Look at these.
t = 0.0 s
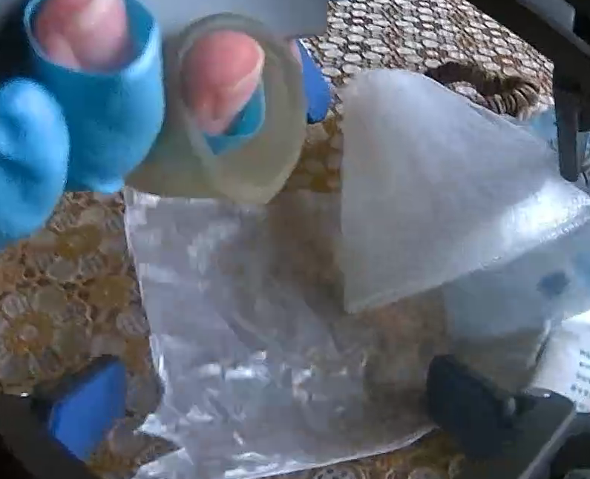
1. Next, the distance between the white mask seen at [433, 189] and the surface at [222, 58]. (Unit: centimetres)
11.9 cm
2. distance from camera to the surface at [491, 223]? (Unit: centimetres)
16.7 cm
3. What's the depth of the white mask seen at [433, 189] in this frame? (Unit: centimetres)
18.5 cm
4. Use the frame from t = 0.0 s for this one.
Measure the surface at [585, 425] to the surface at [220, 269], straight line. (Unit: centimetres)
13.9 cm
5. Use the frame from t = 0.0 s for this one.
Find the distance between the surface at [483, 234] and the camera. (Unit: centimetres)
16.7 cm
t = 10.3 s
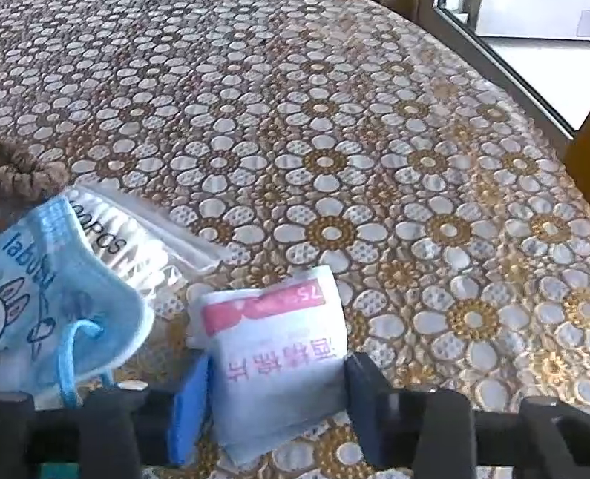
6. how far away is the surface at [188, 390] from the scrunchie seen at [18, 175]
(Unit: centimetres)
14.2 cm
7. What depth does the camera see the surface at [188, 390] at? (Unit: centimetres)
10.8 cm
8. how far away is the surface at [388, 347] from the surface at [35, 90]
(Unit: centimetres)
25.6 cm
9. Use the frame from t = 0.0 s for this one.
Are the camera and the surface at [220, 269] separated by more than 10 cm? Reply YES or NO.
YES
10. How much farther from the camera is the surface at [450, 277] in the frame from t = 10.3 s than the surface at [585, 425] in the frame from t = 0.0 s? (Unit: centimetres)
12.2 cm
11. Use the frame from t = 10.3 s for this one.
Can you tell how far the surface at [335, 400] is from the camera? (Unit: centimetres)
13.6 cm
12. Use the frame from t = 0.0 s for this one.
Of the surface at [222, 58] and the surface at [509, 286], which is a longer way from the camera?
The surface at [509, 286]
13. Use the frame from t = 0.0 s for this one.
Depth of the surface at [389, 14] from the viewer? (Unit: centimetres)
37.4 cm
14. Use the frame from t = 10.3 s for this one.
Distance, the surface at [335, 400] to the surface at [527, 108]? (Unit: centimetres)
109.6 cm
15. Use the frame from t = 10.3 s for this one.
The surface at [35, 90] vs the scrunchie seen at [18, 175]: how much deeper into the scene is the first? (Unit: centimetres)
9.7 cm
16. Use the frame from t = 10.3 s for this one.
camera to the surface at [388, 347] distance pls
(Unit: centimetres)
17.8 cm
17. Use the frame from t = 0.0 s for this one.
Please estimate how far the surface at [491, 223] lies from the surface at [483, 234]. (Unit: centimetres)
0.4 cm
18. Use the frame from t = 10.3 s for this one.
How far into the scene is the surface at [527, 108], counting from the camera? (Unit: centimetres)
106.9 cm
